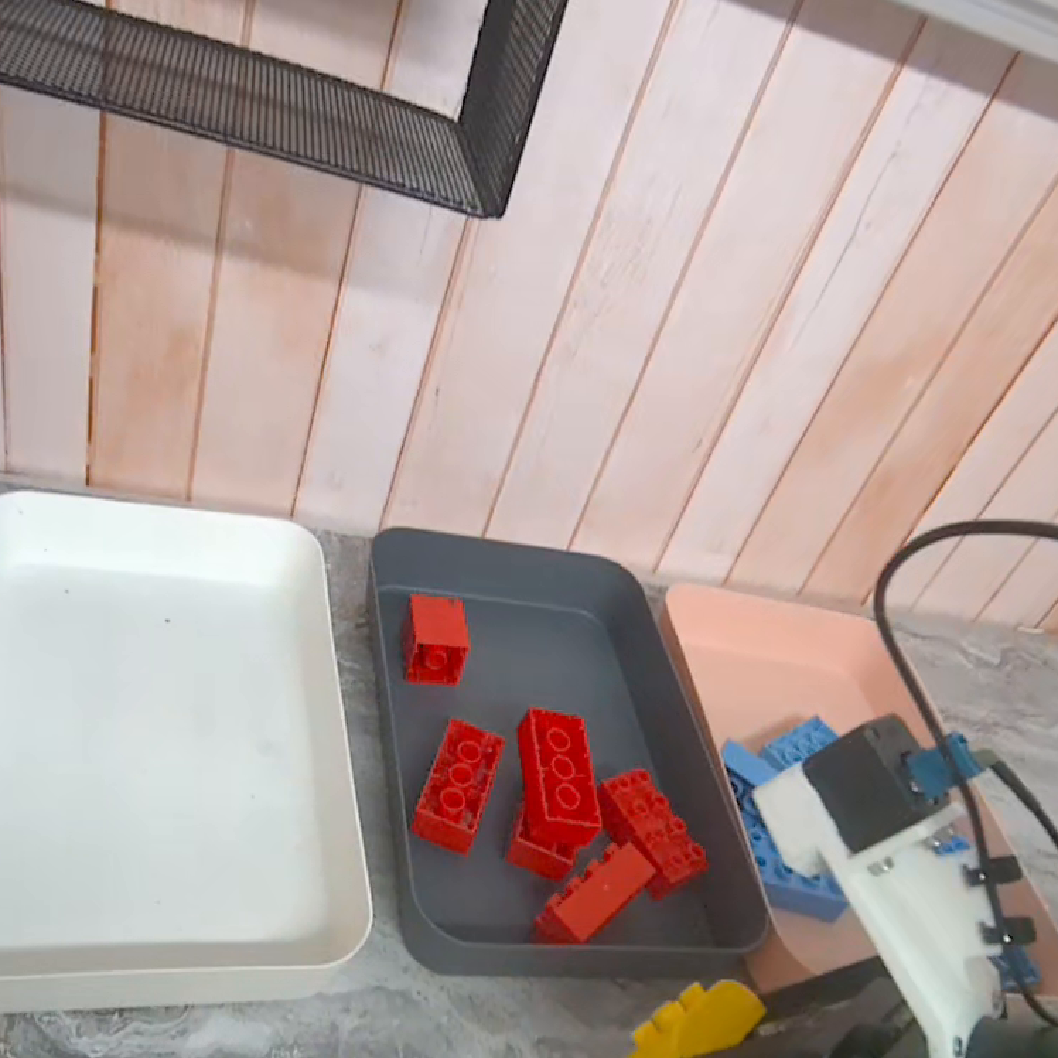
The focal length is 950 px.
Before I do anything, I need to know how wide the dark grey tray at 565,631 is.
184 millimetres.
Give me the range from the camera to the white tray at 130,860.
439 millimetres.
Estimate the true distance between the white tray at 130,860 and the dark grey tray at 565,631.
317 millimetres.
